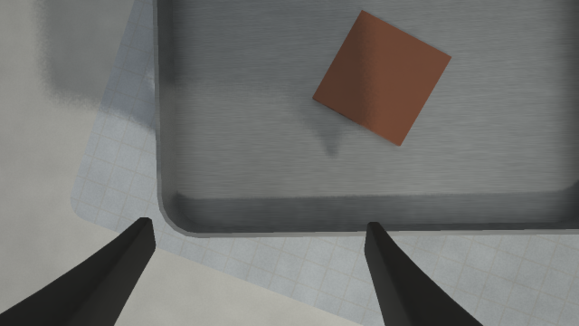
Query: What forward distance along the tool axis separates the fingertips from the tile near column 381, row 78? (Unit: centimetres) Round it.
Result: ~7 centimetres
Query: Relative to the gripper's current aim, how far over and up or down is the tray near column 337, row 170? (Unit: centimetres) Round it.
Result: Right 3 centimetres and up 0 centimetres
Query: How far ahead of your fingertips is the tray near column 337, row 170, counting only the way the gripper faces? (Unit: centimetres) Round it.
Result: ~5 centimetres
